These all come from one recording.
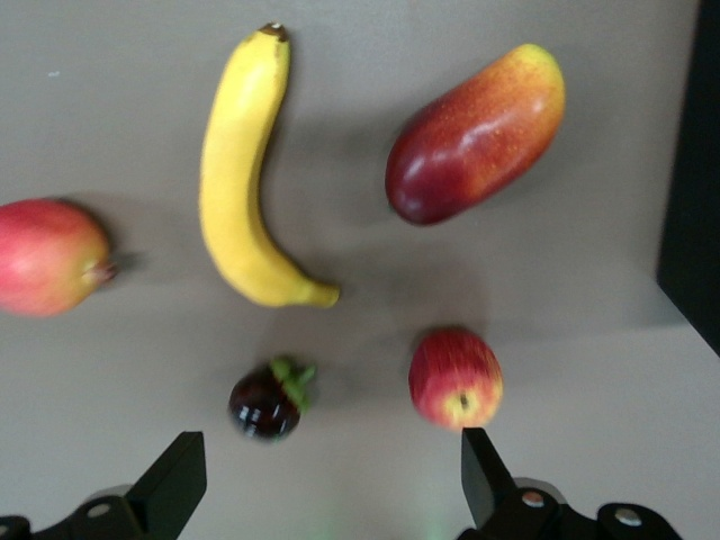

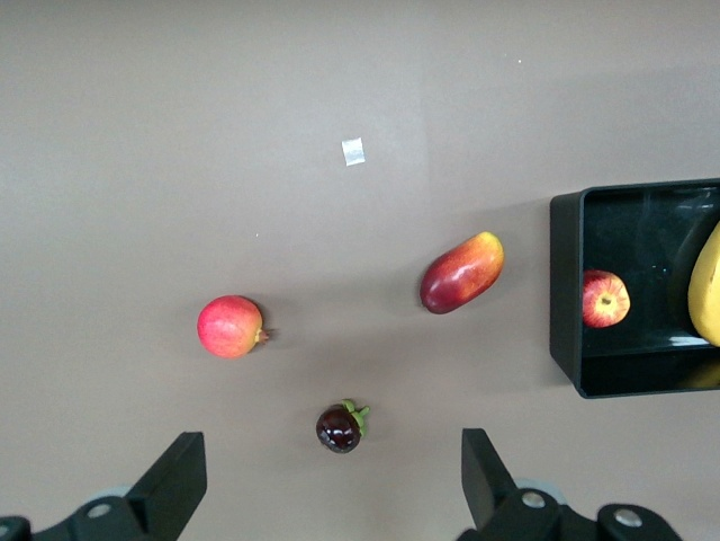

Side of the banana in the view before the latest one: left.
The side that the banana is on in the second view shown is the right.
